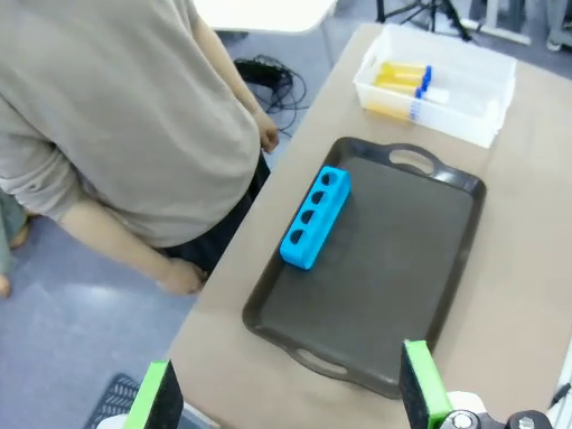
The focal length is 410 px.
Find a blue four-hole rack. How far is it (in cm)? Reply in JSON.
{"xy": [316, 215], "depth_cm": 63.5}
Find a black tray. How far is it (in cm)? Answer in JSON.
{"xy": [394, 277], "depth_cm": 60.8}
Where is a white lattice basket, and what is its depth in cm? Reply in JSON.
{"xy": [439, 120], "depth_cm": 66.5}
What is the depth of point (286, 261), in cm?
66.4
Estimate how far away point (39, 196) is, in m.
0.544
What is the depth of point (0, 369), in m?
1.876
